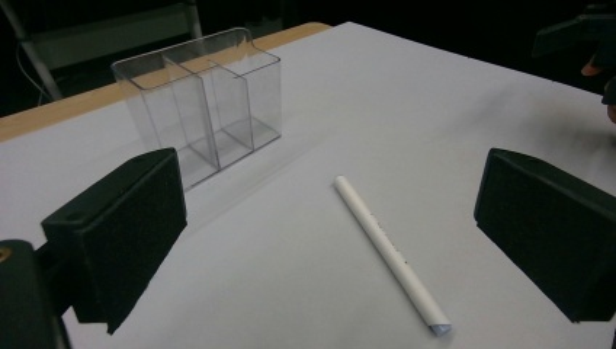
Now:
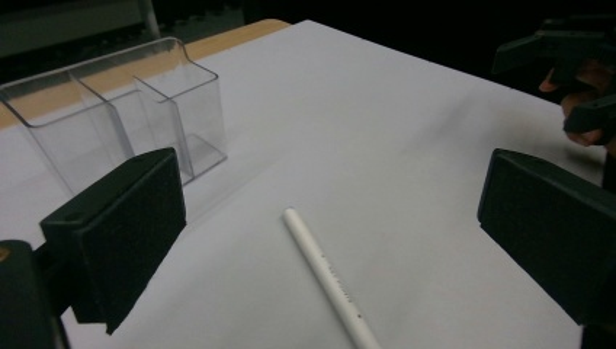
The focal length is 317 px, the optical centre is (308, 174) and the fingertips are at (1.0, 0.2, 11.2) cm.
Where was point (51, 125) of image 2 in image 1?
[156, 90]
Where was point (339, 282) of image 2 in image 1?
[387, 235]
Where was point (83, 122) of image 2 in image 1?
[177, 92]
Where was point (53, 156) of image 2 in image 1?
[154, 120]
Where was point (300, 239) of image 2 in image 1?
[350, 202]
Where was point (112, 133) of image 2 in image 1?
[197, 104]
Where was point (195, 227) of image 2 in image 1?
[253, 192]
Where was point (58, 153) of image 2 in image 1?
[157, 119]
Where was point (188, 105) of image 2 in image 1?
[255, 83]
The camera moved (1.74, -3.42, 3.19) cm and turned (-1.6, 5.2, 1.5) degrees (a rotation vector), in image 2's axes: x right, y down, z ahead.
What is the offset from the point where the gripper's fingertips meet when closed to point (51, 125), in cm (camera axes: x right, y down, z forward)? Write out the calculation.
Same point in image 1: (156, 90)
Lens distortion: small
Corrected for the turn = (156, 90) rotated by (1.6, -5.2, -1.5) degrees = (115, 81)
Parallax in x = 115 - 51 = 64 px
Pixels from centre = 115 - 308 = -193 px
Depth = (focal length * move right - pixels from centre * move ahead) / parallax = (317 * 1.74 - (-193) * 3.19) / 64 = (551.58 - (-615.67)) / 64 = 1167.25 / 64 = 18.2 cm
Right of the camera ~ -14.9 cm
Down from the camera ~ -2.9 cm
Offset = (right, down, depth) - fingertips = (-14.9, -2.9, 18.2) - (1.0, 0.2, 11.2) = (-15.9, -3.1, 7.0) cm
Would closing now pinch that exact spot? no
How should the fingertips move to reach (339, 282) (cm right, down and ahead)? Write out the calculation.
Same point in image 1: (387, 235)
Lens distortion: small
Corrected for the turn = (387, 235) rotated by (1.6, -5.2, -1.5) degrees = (358, 223)
Parallax in y = 223 - 282 = -59 px
Pixels from centre = 223 - 174 = 49 px
Depth = (focal length * move down - pixels from centre * move ahead) / parallax = (317 * (-3.42) - 49 * 3.19) / (-59) = (-1084.14 - 156.31) / (-59) = -1240.45 / (-59) = 21.0 cm
Right of the camera = (x - centre x) * depth / focal length = (339 - 308) * 21.0 / 317 = 2.1 cm
Down from the camera = (y - centre y) * depth / focal length = (282 - 174) * 21.0 / 317 = 7.2 cm
Offset = (right, down, depth) - fingertips = (2.1, 7.2, 21.0) - (1.0, 0.2, 11.2) = (1.1, 7.0, 9.8) cm
Would closing now pinch that exact spot? no
